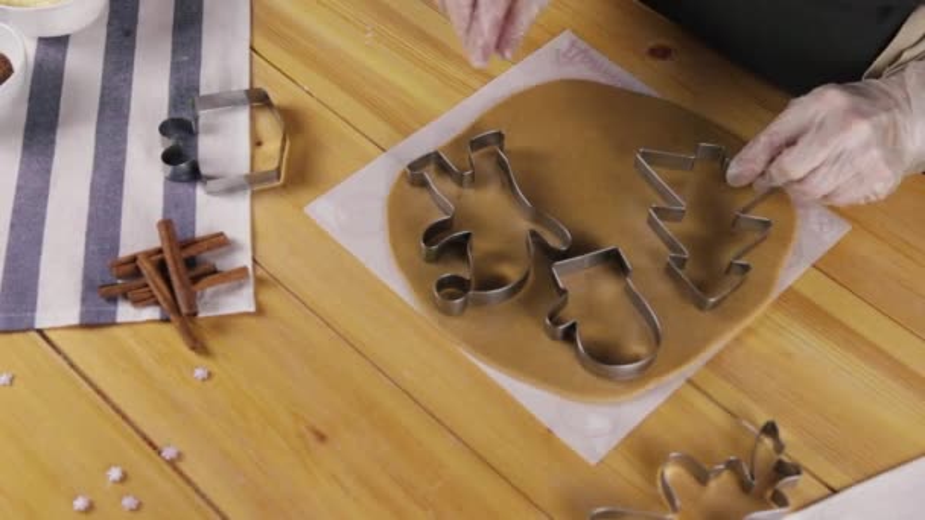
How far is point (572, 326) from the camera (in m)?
0.750
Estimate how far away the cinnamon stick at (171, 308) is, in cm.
74.5
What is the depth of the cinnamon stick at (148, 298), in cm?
75.1
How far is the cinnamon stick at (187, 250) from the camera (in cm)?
77.3
